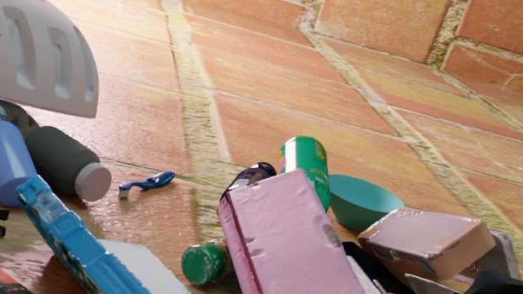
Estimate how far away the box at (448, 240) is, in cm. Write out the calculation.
Edges: (357, 239), (514, 253)
Physical size across the view: about 18.2 cm
Size in the image = sqrt((514 - 357)^2 + (253 - 239)^2) = 158 px
Focal length: about 770 px
Distance from the camera = focal length * physical size / size in the image = 770 * 18.2 / 158 = 88.7 cm
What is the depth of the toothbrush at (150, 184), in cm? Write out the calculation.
Edges: (118, 192), (175, 175)
Physical size across the view: about 7.4 cm
Size in the image = sqrt((175 - 118)^2 + (192 - 175)^2) = 59 px
Distance from the camera = focal length * physical size / size in the image = 770 * 7.4 / 59 = 96.6 cm
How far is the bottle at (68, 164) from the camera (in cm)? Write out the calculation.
Edges: (33, 129), (102, 198)
Physical size across the view: about 11.2 cm
Size in the image = sqrt((102 - 33)^2 + (198 - 129)^2) = 98 px
Distance from the camera = focal length * physical size / size in the image = 770 * 11.2 / 98 = 88.0 cm
